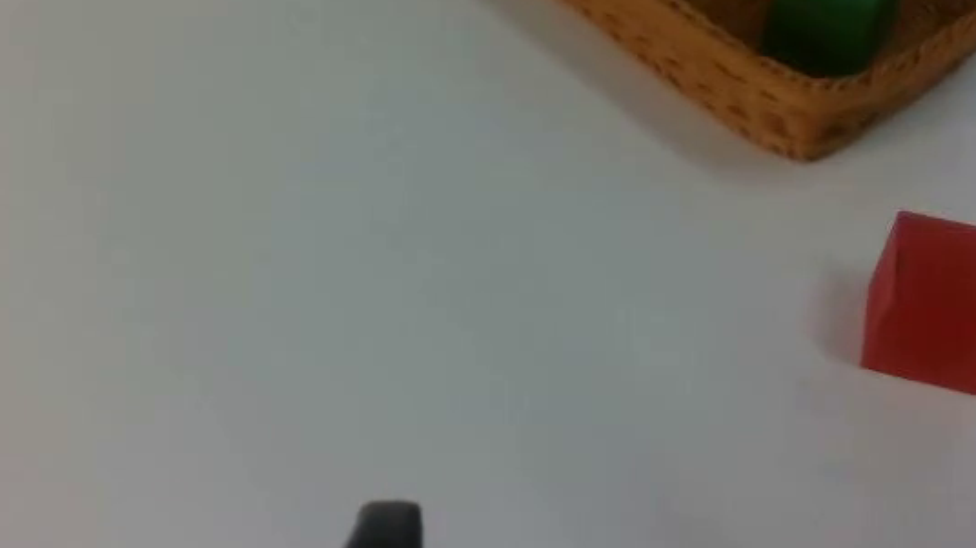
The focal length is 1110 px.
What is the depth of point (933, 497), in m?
0.43
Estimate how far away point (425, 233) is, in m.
0.53
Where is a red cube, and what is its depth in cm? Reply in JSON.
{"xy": [933, 304], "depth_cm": 43.9}
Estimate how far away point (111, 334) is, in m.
0.50
